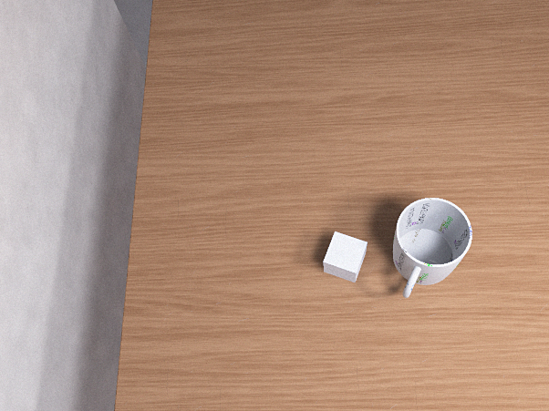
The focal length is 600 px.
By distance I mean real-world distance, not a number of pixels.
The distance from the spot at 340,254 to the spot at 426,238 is 0.144 m.
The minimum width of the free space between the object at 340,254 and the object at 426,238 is 0.037 m.
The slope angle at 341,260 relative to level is 0°.
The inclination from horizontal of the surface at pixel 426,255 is 0°.
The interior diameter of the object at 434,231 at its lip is 0.093 m.
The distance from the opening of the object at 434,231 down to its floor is 0.101 m.
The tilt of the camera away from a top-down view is 24°.
